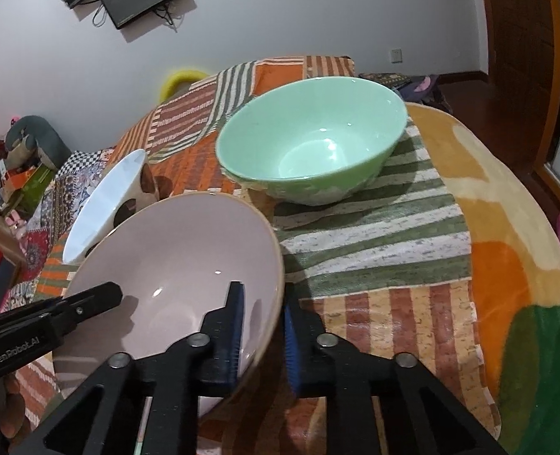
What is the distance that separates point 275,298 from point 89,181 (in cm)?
85.3

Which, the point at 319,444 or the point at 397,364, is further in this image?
the point at 319,444

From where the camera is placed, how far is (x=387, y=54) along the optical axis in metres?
1.25

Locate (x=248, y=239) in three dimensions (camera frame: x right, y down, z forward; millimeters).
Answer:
(-18, 7, 151)

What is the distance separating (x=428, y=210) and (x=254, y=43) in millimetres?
1385

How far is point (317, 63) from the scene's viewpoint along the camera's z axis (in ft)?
1.80

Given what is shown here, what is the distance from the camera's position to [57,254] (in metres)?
0.31

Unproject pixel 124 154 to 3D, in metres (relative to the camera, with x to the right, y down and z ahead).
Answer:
(-0.428, -0.206, 0.604)

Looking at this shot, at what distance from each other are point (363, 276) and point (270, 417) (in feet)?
0.31

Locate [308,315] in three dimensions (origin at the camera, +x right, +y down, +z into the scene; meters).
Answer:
(0.011, 0.034, 0.095)

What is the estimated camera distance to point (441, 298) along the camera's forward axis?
126mm

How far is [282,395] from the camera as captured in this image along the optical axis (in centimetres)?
11.1

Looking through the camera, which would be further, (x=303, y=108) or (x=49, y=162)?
(x=49, y=162)

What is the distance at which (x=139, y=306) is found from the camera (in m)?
0.17

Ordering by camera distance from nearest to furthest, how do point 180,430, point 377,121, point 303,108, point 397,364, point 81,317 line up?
point 180,430
point 397,364
point 81,317
point 377,121
point 303,108

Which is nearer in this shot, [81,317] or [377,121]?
[81,317]

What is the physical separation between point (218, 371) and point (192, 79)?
1472mm

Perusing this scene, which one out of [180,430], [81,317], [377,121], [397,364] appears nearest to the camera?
[180,430]

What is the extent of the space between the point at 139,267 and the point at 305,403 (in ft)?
0.51

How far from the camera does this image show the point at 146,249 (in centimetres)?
18.3

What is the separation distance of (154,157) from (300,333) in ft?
1.80

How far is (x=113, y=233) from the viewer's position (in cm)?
17.6

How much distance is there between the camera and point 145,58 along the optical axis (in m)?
1.03
